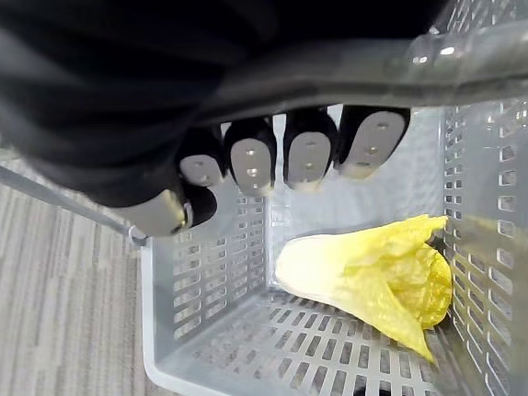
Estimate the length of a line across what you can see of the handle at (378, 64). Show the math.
Real span ≈ 1.3 cm
Edges: (375, 40), (383, 104)
Span in the image = √((383 − 375)² + (104 − 40)²) = 64 px
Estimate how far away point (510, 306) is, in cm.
13.1
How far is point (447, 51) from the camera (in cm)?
5.2
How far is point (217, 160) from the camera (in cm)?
8.8
